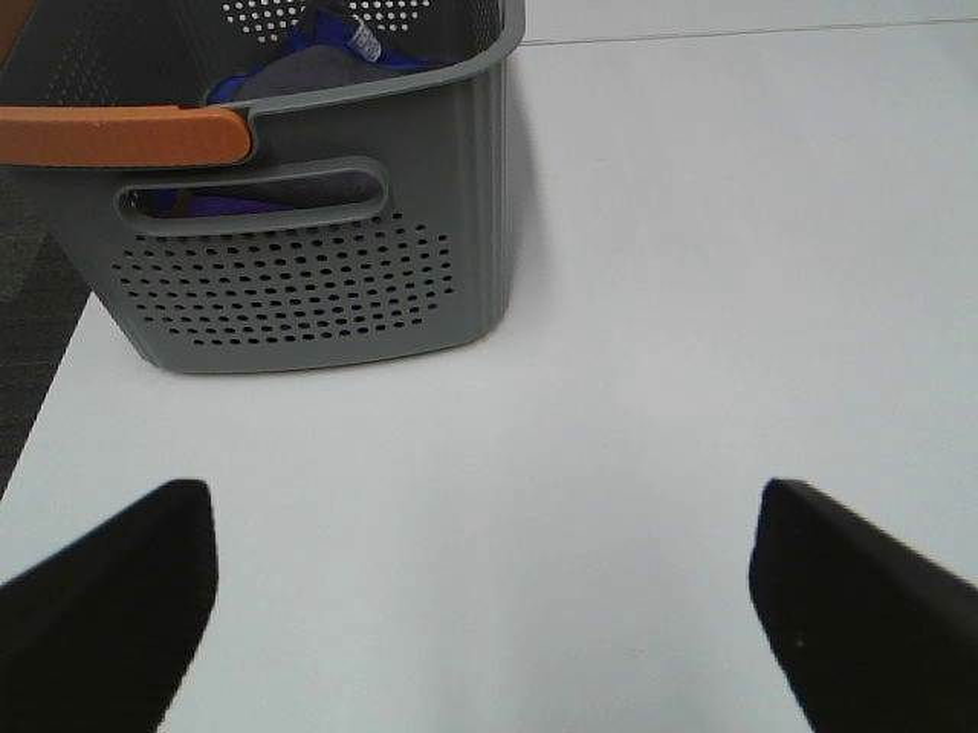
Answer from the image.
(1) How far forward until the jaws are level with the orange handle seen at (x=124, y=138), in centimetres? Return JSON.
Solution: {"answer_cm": 20.2}
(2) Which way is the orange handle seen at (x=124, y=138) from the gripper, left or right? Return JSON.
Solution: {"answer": "left"}
